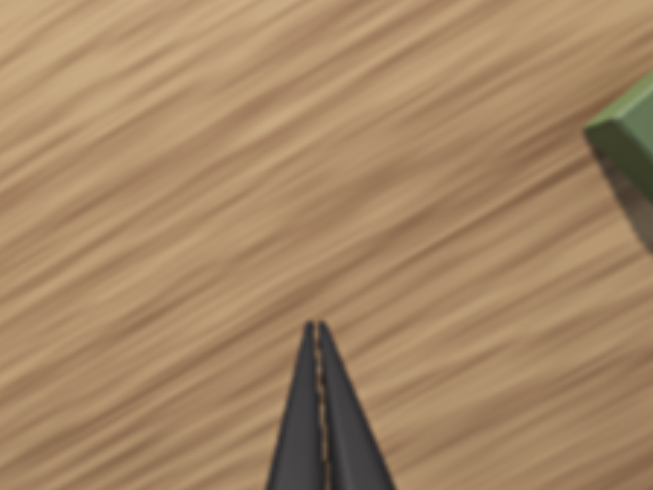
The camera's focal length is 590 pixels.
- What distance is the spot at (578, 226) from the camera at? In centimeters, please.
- 18.8 centimeters.
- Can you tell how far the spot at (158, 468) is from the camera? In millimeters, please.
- 195 millimeters.
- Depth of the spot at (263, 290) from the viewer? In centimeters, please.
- 19.1 centimeters.
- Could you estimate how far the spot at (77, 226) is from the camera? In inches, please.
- 7.5 inches.
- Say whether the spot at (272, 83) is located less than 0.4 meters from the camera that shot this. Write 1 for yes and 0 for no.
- 1
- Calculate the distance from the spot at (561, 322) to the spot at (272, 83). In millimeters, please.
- 114 millimeters.
